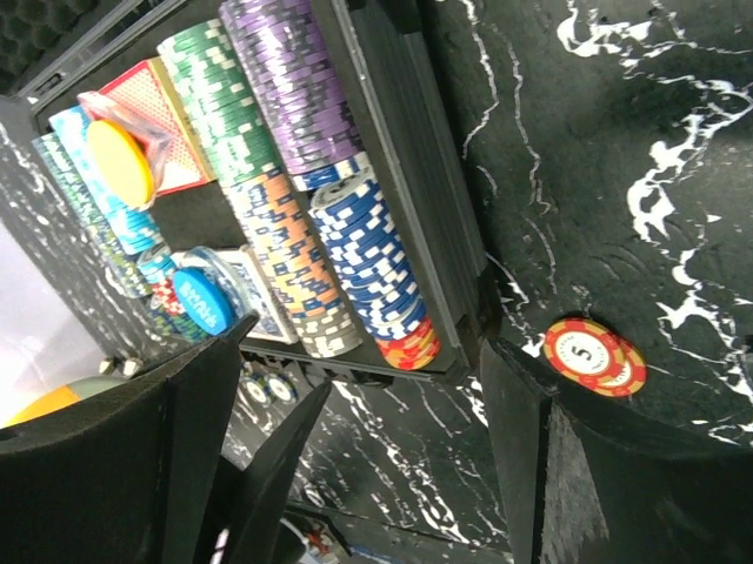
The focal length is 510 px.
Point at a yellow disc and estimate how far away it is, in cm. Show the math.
Position in the image: (117, 155)
Edges: (100, 120), (142, 205)
Size in the image = √((142 - 100)² + (205 - 120)²) = 95 px
Physical size ≈ 4.9 cm
Distance = focal length · physical size / size in the image = 510 · 4.9 / 95 = 26.3 cm
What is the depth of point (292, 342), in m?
0.317
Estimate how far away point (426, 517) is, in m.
0.470
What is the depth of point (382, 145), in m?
0.200
